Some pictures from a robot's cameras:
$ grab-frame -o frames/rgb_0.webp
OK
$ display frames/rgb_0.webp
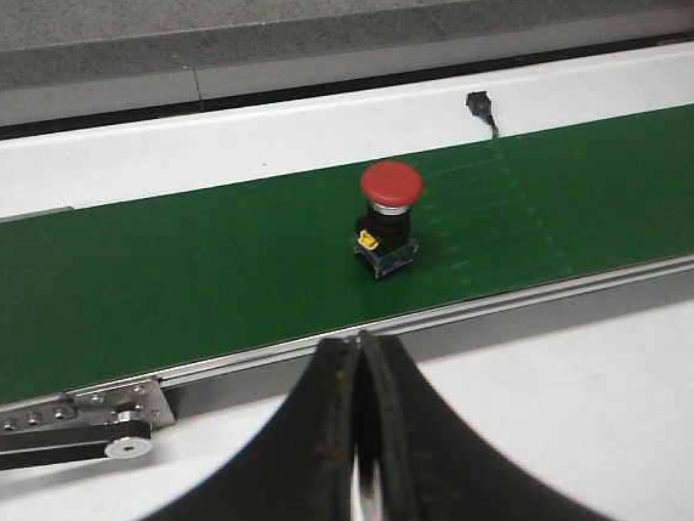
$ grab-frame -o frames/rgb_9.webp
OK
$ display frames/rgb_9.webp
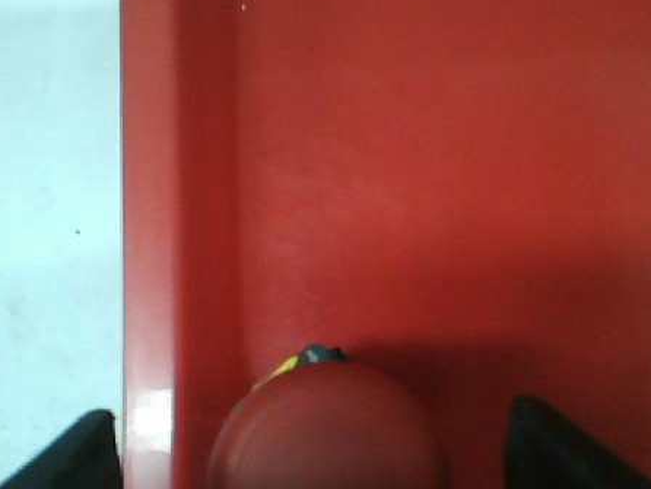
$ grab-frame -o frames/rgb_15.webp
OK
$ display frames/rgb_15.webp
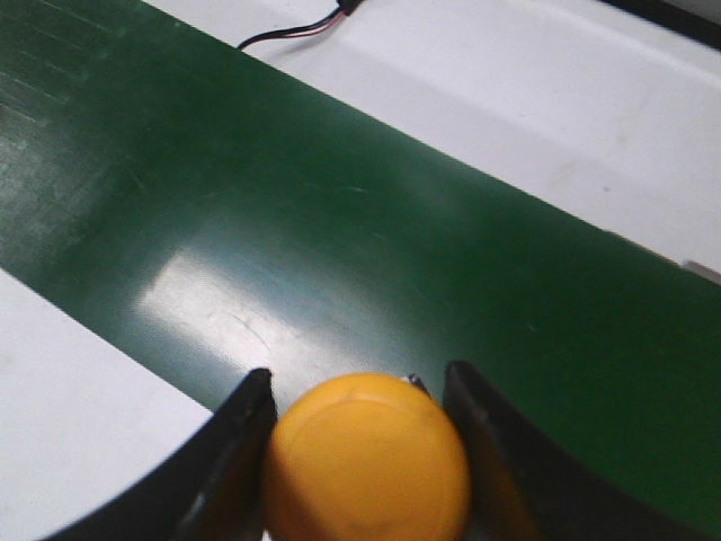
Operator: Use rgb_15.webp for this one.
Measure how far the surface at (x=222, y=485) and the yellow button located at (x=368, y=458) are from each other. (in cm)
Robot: Best guess: 2.7 centimeters.
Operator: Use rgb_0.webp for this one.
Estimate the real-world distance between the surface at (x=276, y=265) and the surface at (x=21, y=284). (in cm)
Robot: Best guess: 17.0 centimeters.
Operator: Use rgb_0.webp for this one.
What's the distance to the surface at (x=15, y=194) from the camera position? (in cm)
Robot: Somewhere near 54.7 centimeters.
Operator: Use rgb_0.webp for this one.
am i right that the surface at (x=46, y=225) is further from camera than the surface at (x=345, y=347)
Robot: yep
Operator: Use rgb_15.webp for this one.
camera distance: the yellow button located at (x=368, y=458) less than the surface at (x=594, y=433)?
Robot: yep
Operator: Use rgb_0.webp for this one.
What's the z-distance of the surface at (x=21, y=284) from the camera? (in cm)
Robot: Its depth is about 40.6 centimeters.
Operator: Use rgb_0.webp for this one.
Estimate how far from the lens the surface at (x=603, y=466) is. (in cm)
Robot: Maybe 40.0 centimeters.
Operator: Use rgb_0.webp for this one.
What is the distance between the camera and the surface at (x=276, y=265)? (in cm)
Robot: Around 41.5 centimeters.
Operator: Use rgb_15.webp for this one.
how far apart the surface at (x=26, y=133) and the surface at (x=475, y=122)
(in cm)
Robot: Around 23.9 centimeters, point to point.
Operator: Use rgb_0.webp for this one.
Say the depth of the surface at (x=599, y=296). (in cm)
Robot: Roughly 48.1 centimeters.
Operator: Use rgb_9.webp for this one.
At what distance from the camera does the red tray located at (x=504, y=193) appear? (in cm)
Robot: It's about 19.0 centimeters away.
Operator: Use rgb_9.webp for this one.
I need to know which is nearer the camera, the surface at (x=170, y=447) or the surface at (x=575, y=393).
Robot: It looks like the surface at (x=170, y=447) is nearer.
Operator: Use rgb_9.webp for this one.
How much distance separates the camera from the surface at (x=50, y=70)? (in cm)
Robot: Maybe 20.2 centimeters.
